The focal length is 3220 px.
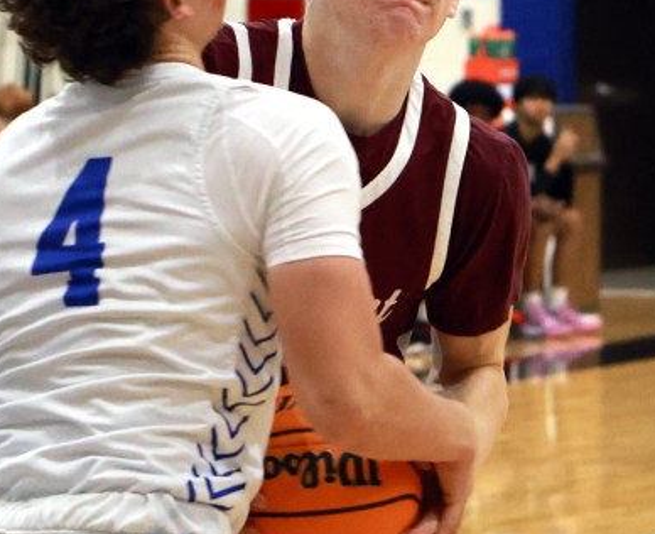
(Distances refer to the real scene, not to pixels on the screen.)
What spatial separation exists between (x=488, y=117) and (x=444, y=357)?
39.5 ft

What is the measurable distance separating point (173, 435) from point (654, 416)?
9649 millimetres

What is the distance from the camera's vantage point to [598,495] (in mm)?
9990

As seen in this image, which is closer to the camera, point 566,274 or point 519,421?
point 519,421

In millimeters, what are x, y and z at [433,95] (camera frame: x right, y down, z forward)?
(139, -226, 4257)

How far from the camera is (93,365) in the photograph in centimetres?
298

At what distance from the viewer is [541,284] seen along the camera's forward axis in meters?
17.2

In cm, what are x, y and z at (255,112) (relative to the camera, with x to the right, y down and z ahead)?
(-7, -14, 300)

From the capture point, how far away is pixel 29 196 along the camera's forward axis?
3.13 m

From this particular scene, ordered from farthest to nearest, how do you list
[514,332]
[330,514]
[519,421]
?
[514,332] > [519,421] > [330,514]

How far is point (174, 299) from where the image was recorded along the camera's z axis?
299cm

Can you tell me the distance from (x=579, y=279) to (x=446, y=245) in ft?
46.1

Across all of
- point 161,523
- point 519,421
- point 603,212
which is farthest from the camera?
point 603,212

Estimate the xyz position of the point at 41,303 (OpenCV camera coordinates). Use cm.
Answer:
(-27, 3, 305)

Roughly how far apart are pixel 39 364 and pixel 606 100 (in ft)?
63.2

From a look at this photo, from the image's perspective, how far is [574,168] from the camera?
1829 cm

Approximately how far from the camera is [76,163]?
3110mm

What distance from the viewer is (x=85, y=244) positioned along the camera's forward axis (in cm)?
304

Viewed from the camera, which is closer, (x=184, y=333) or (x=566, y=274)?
(x=184, y=333)

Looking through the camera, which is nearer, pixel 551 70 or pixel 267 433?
pixel 267 433

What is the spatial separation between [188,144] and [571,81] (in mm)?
16893

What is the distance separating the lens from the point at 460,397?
3963 mm

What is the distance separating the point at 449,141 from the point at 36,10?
1.23 m
